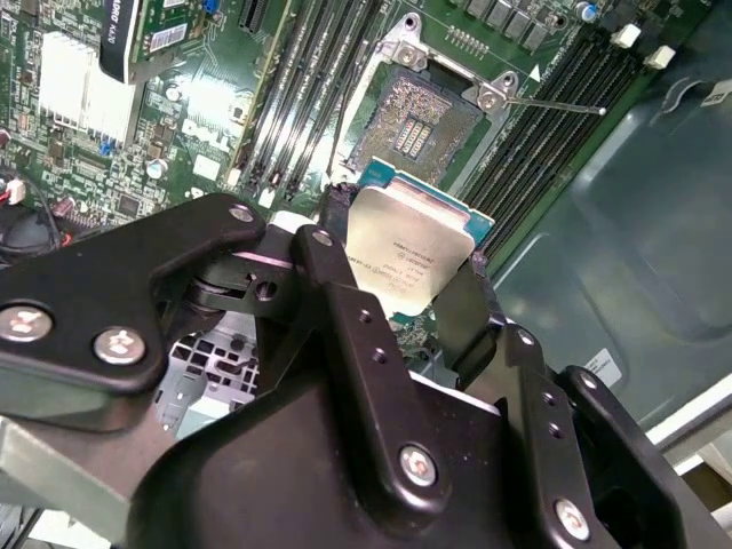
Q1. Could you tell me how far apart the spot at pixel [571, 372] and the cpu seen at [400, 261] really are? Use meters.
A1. 0.061 m

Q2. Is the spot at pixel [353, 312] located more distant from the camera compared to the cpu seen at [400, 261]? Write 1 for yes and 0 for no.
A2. 0

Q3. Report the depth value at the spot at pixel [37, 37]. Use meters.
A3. 0.218 m

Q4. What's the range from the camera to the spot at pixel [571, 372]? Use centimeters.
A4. 11.4 cm

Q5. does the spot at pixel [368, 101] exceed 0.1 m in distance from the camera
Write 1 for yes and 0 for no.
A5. 1

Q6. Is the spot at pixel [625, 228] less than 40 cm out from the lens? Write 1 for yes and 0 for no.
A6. 1

